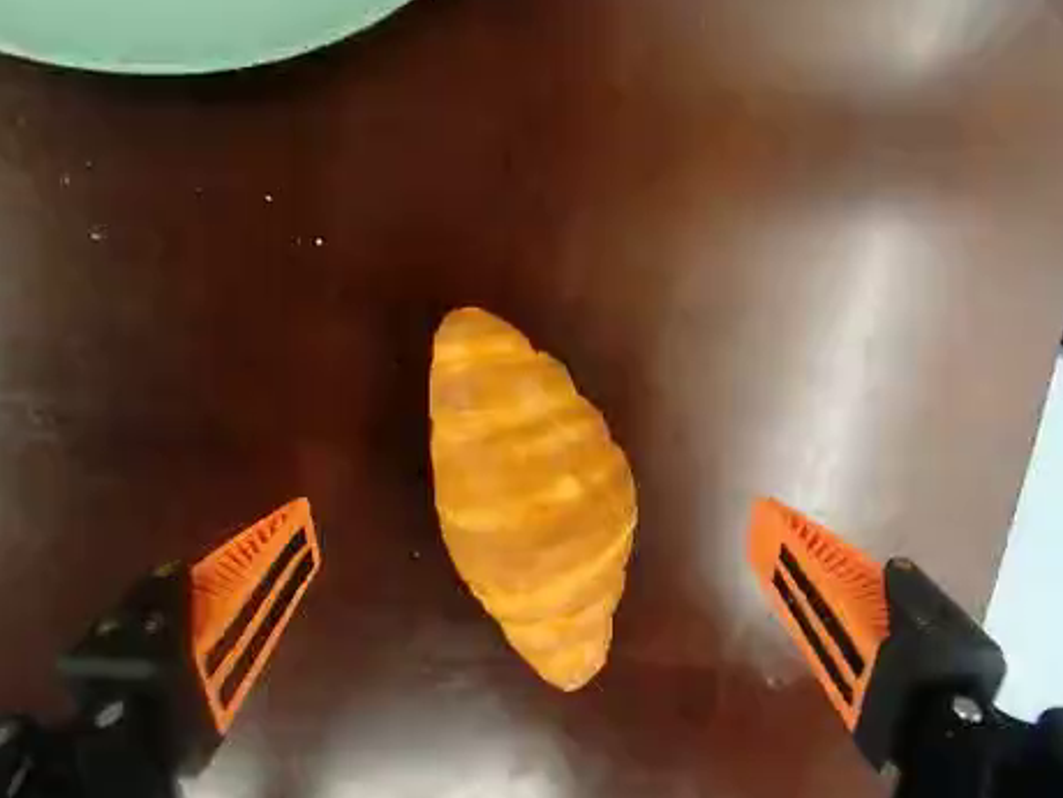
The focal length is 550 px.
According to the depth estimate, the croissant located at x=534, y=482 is 17.0 cm from the camera.
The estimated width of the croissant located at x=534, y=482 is 6.6 cm.
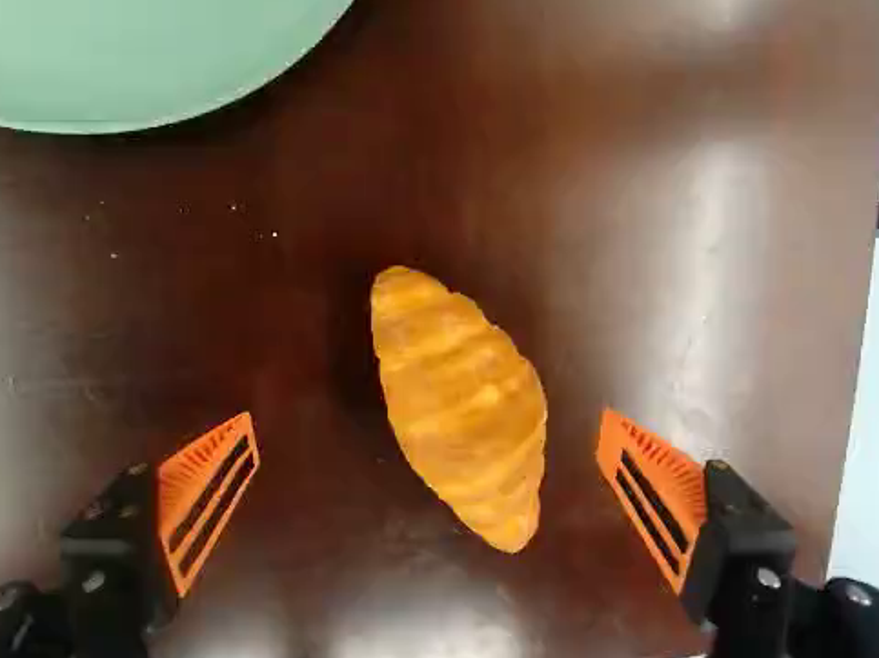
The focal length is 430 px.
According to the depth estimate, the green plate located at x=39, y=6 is 16.0 cm from the camera.
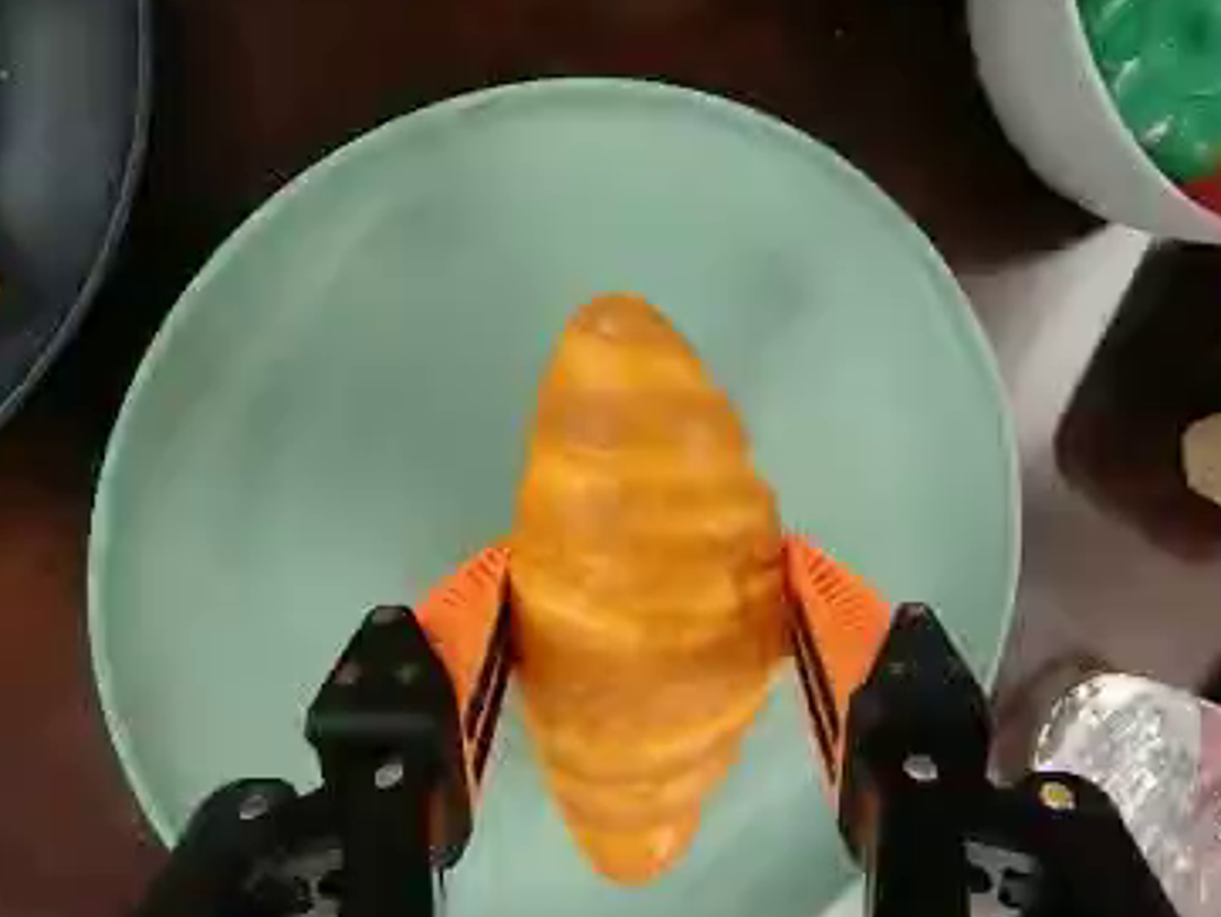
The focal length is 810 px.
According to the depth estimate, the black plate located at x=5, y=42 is 17.7 cm from the camera.
